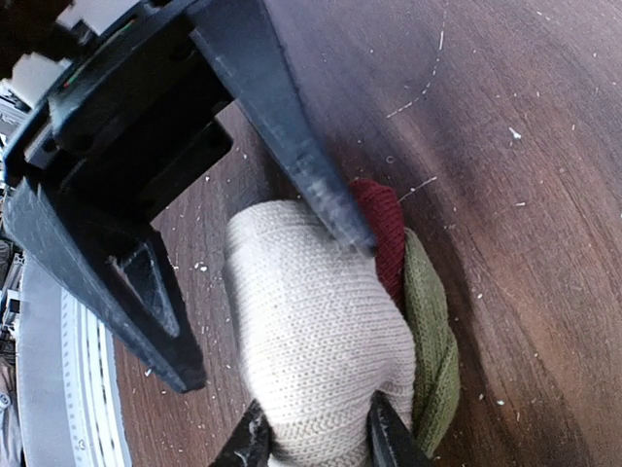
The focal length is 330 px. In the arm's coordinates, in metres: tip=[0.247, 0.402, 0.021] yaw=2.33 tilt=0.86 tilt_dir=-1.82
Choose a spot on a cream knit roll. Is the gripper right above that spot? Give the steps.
Cream knit roll: at (325, 340)
Spot straight below the gripper: (352, 395)
Error right in the image ~ 0.016 m, after correcting for the viewing angle (in raw pixels, the point is left of the landing spot)
Error up in the image ~ 0.023 m
Image right, in the arm's axes = (cos(yaw), sin(yaw)) = (cos(2.33), sin(2.33)) = (-0.688, 0.725)
Image up, in the arm's axes = (-sin(yaw), cos(yaw)) = (-0.725, -0.688)
Move = error right * image right + error up * image up = 0.016 * (-0.688, 0.725) + 0.023 * (-0.725, -0.688) = (-0.028, -0.004) m
Goal = tip + move = (0.247, 0.402) + (-0.028, -0.004) = (0.219, 0.398) m
Distance to move = sqrt((-0.028)**2 + (-0.004)**2) = 0.028 m
Lined up (within 0.02 m)? 0.028 >= 0.02, so no
